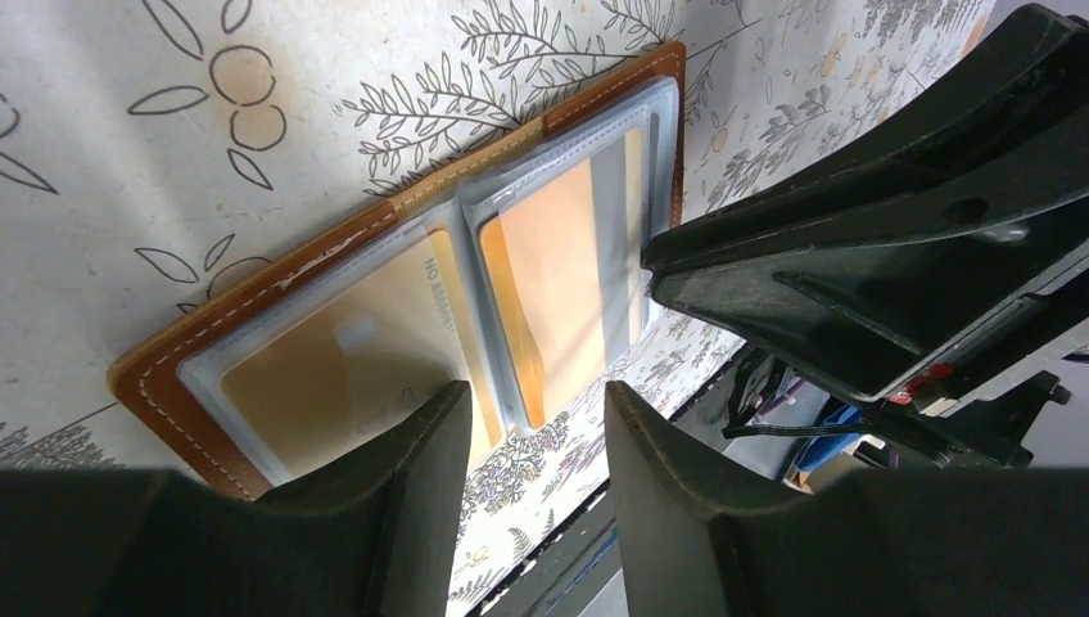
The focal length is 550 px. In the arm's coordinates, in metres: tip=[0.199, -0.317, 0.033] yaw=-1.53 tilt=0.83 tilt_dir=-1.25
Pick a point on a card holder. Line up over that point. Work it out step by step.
Card holder: at (186, 360)
Going straight down, the gripper lands at: (504, 360)
Gap right in the picture ≈ -0.068 m
Gap up in the picture ≈ 0.042 m
Picture right, in the arm's axes = (cos(yaw), sin(yaw)) = (cos(-1.53), sin(-1.53)) = (0.041, -0.999)
Picture up, in the arm's axes = (-sin(yaw), cos(yaw)) = (0.999, 0.041)
Move = gap right × picture right + gap up × picture up = -0.068 × (0.041, -0.999) + 0.042 × (0.999, 0.041) = (0.039, 0.070) m
Goal = tip + move = (0.199, -0.317) + (0.039, 0.070) = (0.238, -0.247) m
Distance to move = √(0.039² + 0.070²) = 0.080 m
Lined up before moving (within 0.02 m)? 0.080 ≥ 0.02, so no
